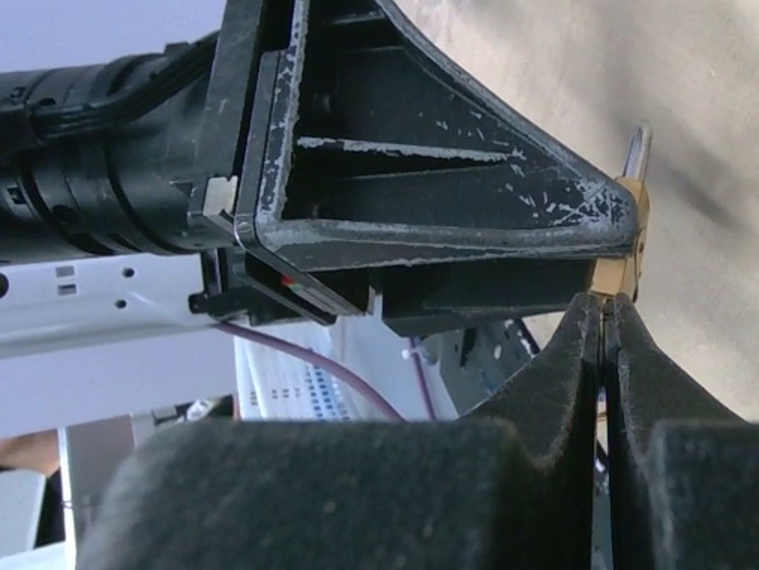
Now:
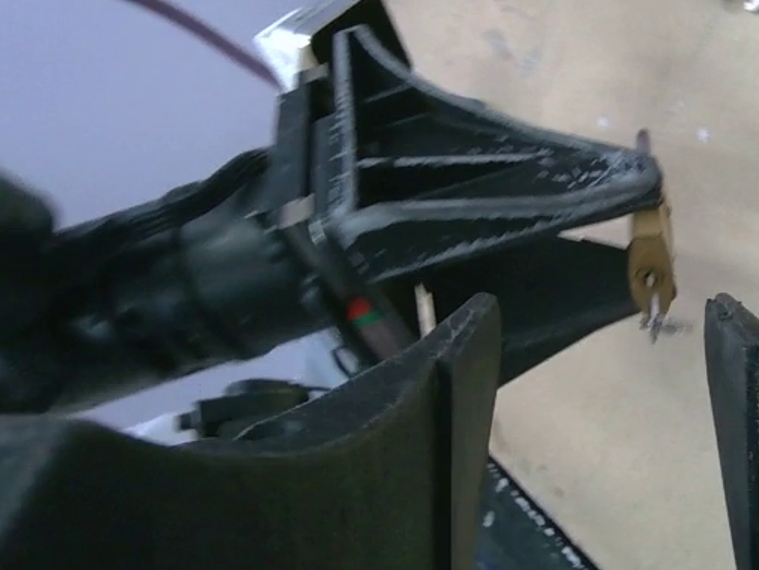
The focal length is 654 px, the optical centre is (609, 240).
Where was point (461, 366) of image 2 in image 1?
on the gripper
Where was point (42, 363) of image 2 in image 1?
moved
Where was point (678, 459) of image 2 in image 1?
[674, 344]
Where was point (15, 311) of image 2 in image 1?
moved
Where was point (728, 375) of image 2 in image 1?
on the gripper
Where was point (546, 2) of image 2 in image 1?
out of view
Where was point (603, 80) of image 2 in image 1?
out of view
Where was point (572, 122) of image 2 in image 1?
out of view
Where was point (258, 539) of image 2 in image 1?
on the gripper
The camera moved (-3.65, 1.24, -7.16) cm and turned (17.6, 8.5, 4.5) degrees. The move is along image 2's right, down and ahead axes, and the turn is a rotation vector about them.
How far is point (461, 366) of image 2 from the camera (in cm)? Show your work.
Same point in image 1: it moves with the camera, so can't triangulate
Depth ~ 10.6 cm
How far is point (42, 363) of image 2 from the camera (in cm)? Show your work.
Same point in image 1: it moved, so can't triangulate
Depth ~ 18.4 cm
